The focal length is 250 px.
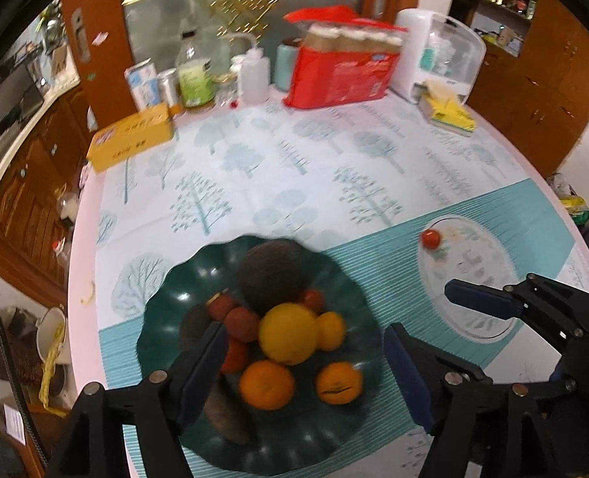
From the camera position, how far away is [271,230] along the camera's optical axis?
1.024 ft

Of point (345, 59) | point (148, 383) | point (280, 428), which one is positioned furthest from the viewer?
point (345, 59)

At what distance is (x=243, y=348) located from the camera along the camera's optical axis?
0.673ft

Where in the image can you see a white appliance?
(440,53)

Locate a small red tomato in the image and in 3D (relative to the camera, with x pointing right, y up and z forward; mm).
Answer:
[431,238], at (176, 3, 293)

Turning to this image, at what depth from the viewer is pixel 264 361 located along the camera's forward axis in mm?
194

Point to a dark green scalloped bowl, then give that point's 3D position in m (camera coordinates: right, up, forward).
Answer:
(173, 295), at (-0.127, -0.057, 0.238)

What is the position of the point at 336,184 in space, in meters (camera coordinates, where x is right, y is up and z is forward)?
(0.061, 0.080, 0.362)

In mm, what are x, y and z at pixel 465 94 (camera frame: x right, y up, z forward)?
(496, 447, 535)

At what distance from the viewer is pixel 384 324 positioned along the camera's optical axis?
0.818ft

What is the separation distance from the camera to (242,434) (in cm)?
16.3

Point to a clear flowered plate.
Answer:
(486, 258)

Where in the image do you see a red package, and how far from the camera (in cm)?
[342, 73], 42.8 cm

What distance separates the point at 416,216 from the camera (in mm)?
339

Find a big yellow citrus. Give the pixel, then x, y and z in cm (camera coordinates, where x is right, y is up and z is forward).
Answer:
[288,332], at (-0.5, -7.4, 19.1)

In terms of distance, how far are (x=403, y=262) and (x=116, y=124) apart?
59.5cm

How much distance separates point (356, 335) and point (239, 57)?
0.562 m

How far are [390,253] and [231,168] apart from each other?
0.262 meters

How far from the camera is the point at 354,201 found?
34.6 centimetres

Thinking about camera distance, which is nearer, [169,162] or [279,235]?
[279,235]

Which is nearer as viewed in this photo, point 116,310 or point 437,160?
point 116,310

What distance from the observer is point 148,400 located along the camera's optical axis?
58 millimetres

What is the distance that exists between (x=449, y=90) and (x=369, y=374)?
0.692 m
